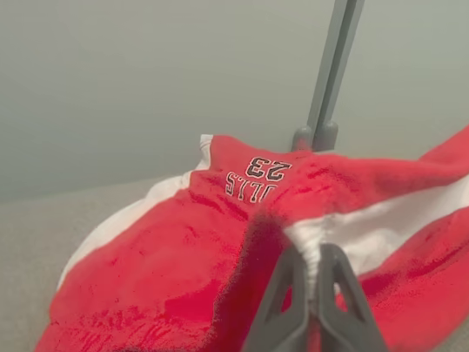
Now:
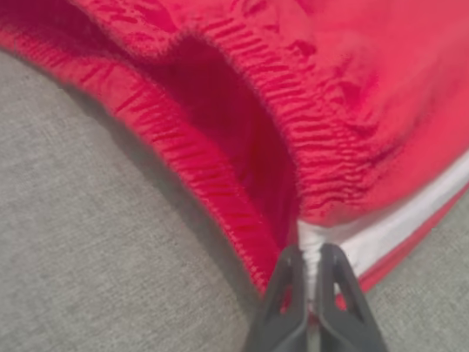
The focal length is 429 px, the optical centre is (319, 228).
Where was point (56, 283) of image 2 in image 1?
out of view
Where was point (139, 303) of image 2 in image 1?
out of view
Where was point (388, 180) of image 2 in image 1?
out of view
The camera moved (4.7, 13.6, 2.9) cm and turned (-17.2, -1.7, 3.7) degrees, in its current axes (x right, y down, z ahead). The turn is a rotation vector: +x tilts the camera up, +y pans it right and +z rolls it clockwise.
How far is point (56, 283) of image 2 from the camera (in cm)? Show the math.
In image 1: out of view, so can't triangulate
Depth: about 11.1 cm
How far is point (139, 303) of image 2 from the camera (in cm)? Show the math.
In image 1: out of view, so can't triangulate
Depth: about 11.4 cm
